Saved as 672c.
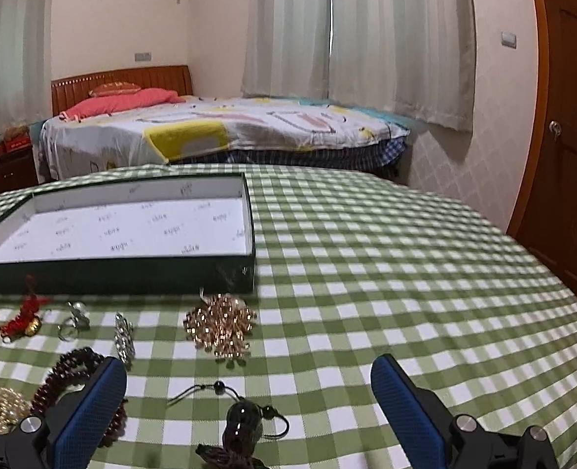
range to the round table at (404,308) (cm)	22.3
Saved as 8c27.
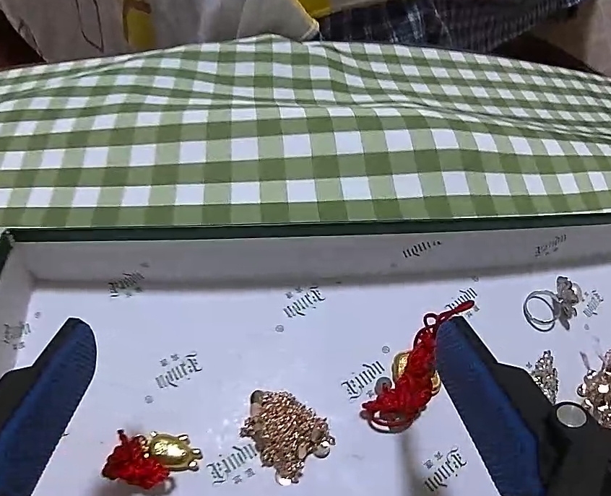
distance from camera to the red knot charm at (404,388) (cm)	15.6
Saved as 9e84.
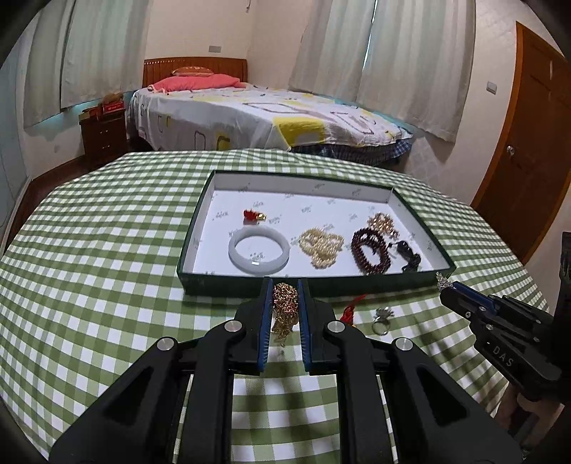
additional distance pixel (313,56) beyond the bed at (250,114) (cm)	100.9
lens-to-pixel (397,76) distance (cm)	121.5
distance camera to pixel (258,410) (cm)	12.1
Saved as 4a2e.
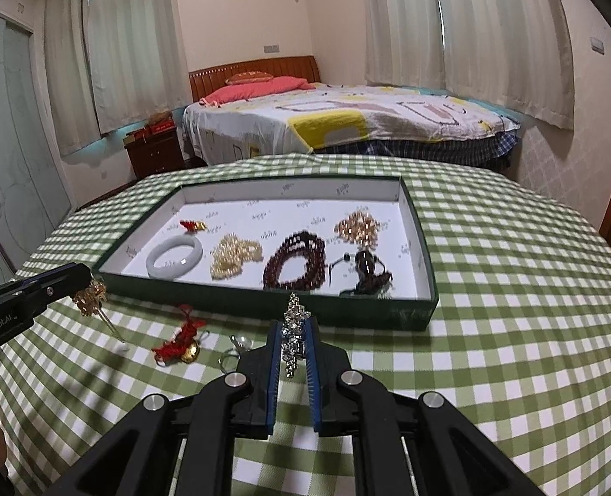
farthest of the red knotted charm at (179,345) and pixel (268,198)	pixel (268,198)
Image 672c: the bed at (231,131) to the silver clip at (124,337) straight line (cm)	66.8
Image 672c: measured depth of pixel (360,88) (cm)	159.1
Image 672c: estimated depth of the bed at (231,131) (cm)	74.0
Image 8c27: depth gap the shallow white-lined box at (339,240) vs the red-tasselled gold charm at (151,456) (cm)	4.1
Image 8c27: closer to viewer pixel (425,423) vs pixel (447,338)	pixel (447,338)
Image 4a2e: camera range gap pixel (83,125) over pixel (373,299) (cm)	133.1
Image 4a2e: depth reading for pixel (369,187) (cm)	32.9
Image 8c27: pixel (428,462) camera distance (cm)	14.8
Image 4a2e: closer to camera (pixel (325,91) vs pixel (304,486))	pixel (304,486)
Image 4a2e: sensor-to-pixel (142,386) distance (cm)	14.9
